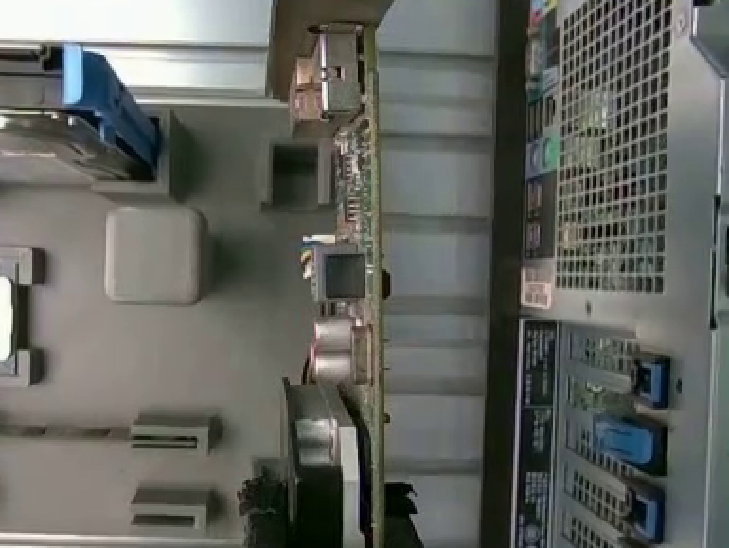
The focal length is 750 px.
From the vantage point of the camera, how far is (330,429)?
0.13 m

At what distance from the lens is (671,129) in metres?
0.23

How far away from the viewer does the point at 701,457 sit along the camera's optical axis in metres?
0.21

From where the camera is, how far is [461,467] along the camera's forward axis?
374mm

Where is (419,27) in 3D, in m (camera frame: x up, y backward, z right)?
(0.120, -0.370, 0.026)

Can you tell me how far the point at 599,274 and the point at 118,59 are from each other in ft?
0.79

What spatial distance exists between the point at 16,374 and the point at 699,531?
280mm

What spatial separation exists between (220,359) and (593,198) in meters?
0.18

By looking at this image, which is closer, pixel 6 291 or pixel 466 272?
pixel 6 291

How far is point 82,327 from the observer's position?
0.35 meters

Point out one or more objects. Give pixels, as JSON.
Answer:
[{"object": "gpu", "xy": [358, 298]}]

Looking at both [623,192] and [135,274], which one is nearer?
[135,274]

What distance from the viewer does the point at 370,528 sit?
12.7 centimetres

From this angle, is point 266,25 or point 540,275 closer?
point 540,275

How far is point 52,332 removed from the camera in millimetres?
344

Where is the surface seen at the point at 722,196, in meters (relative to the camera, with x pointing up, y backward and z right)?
(0.021, -0.208, 0.095)

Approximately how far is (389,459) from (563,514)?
0.274 feet

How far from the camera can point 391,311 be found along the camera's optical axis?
0.37m
